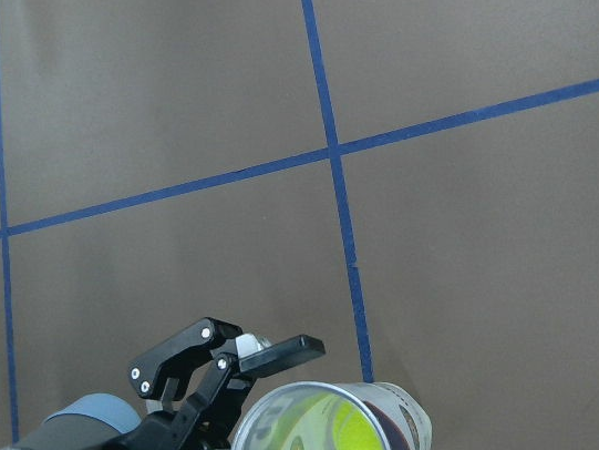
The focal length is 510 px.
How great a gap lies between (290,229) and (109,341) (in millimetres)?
228

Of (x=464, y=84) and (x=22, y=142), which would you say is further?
(x=22, y=142)

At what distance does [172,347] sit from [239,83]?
12.15 inches

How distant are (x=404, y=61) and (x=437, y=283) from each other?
0.19 metres

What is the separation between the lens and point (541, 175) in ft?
1.31

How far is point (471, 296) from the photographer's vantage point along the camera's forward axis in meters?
0.41

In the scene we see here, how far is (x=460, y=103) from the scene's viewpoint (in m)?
0.43

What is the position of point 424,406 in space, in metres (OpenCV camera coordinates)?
(0.101, 0.146, 0.411)

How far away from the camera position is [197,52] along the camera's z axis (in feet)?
1.71

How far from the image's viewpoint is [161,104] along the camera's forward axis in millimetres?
530

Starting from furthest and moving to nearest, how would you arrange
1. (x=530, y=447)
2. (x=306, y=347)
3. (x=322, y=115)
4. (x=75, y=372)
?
1. (x=75, y=372)
2. (x=322, y=115)
3. (x=530, y=447)
4. (x=306, y=347)

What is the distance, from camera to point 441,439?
40.5cm

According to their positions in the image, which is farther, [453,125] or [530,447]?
[453,125]

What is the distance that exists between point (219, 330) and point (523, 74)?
0.32 metres

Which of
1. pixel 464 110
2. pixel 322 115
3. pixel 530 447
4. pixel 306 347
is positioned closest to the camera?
pixel 306 347

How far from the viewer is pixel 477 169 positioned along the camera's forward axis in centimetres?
41.6

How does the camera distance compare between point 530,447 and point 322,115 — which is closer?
point 530,447

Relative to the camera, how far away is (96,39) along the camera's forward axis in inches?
22.42

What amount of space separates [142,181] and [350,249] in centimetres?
23.3

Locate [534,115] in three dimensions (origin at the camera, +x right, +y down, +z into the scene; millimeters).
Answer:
(186, -86, 406)

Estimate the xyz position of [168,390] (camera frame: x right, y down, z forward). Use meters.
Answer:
(-0.070, 0.089, 0.274)

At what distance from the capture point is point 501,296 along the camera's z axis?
1.315 feet

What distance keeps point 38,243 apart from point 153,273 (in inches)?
6.24
